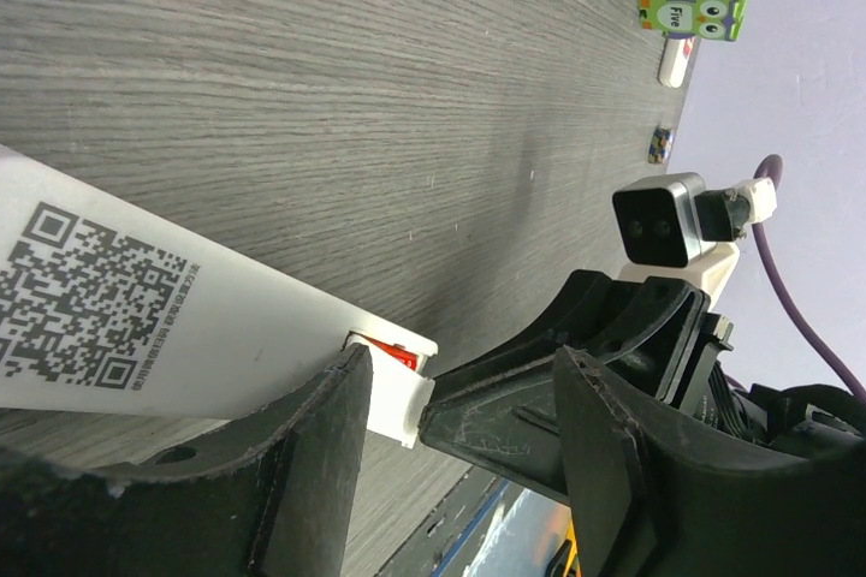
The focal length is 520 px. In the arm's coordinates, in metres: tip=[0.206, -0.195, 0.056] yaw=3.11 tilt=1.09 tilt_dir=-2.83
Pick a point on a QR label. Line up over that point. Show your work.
QR label: pixel (76, 301)
Where the gripper would land: (386, 325)
Gap right in the picture ≈ -0.073 m
Gap up in the picture ≈ 0.052 m
Picture right, in the arm's axes = (cos(yaw), sin(yaw)) = (cos(3.11), sin(3.11)) = (-1.000, 0.032)
Picture up, in the arm's axes = (-sin(yaw), cos(yaw)) = (-0.032, -1.000)
Move = gap right · picture right + gap up · picture up = -0.073 · (-1.000, 0.032) + 0.052 · (-0.032, -1.000) = (0.071, -0.054) m
Target = tip + move = (0.206, -0.195) + (0.071, -0.054) = (0.277, -0.249) m
Distance to move = √(0.071² + (-0.054)²) = 0.089 m
Lined up before the move (within 0.02 m)? 0.089 ≥ 0.02, so no
